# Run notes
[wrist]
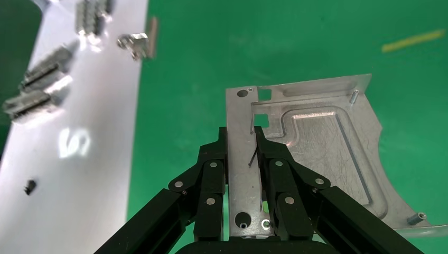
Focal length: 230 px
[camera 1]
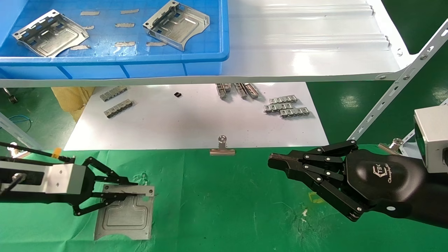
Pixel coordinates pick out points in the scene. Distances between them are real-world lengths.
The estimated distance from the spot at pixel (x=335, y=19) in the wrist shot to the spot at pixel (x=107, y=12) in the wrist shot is 0.648m.
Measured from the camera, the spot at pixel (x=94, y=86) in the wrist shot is 0.590m away.
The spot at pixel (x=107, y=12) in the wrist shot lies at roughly 0.671m from the camera.
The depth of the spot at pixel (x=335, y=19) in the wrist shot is 0.297m.
